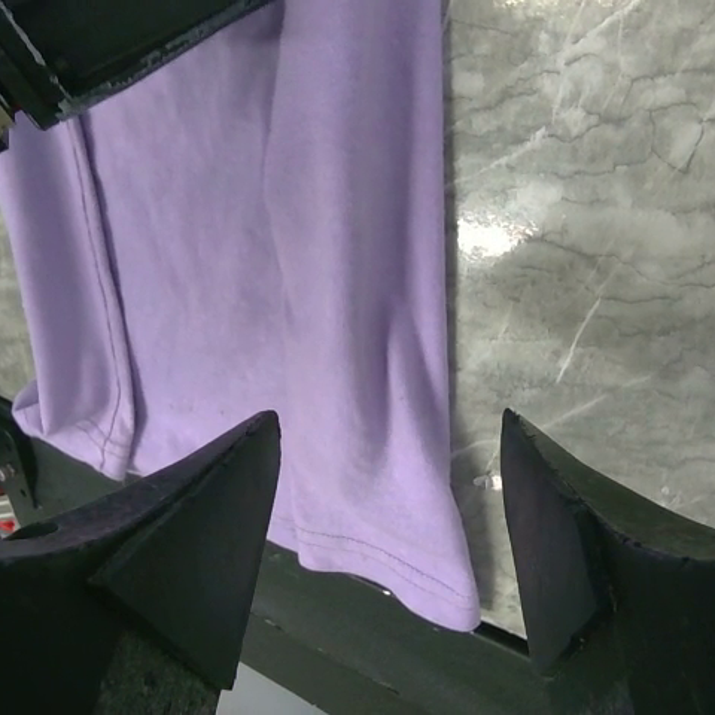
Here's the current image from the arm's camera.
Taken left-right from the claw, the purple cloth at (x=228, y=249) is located 6.8 cm to the left.
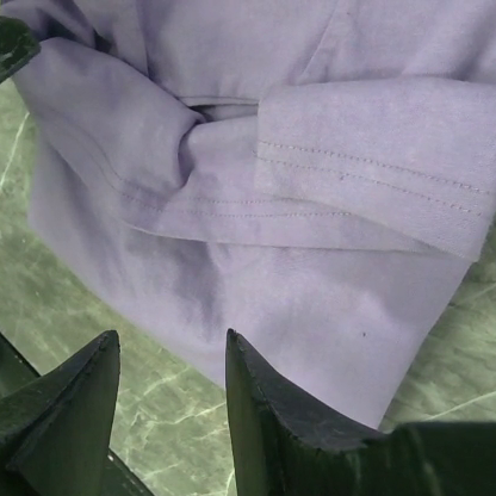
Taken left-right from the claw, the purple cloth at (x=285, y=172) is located 4.3 cm to the right.
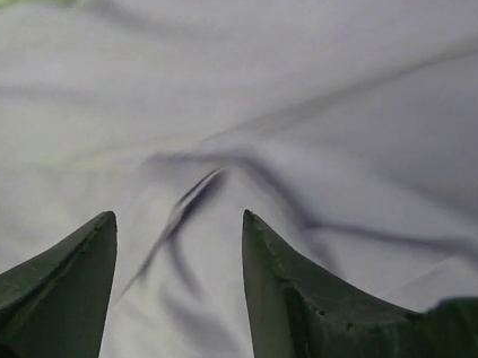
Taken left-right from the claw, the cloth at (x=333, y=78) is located 5.8 cm to the right.
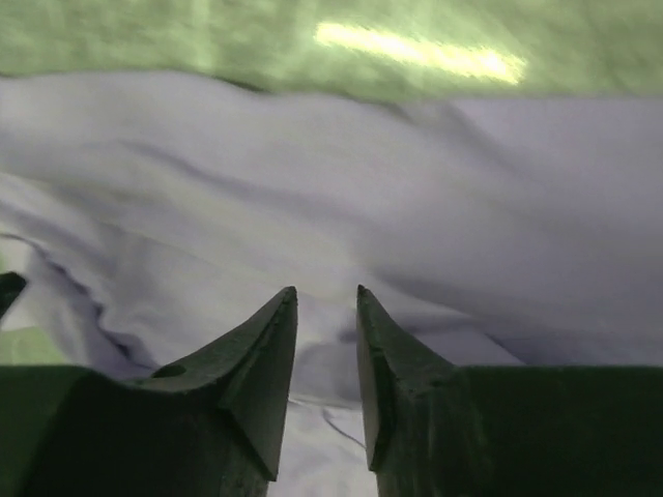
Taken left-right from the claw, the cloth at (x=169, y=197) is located 9.5 cm to the left.
